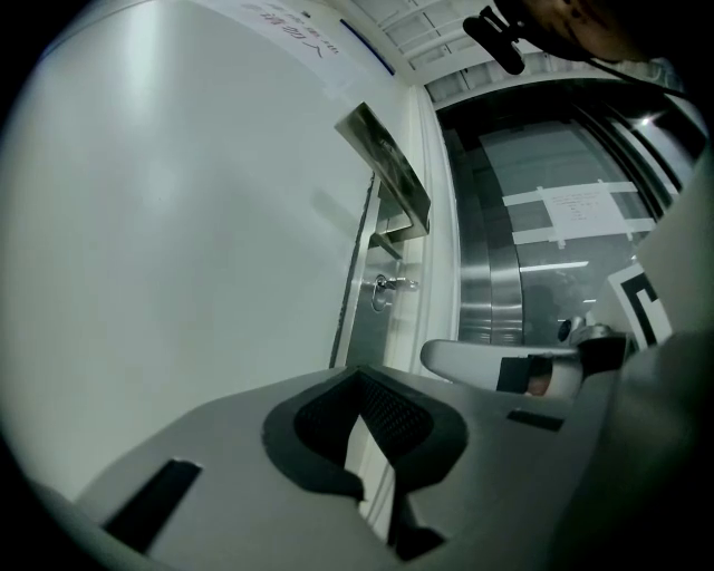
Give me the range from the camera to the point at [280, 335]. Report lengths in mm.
Around 105 mm.

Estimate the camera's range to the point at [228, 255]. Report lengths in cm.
Around 8.4 cm.

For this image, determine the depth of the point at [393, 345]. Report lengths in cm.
Around 18.4 cm.

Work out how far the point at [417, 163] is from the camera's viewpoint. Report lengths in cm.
Around 28.8 cm.

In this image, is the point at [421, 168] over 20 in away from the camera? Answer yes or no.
No.

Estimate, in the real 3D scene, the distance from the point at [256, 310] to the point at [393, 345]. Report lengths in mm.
Around 146 mm.

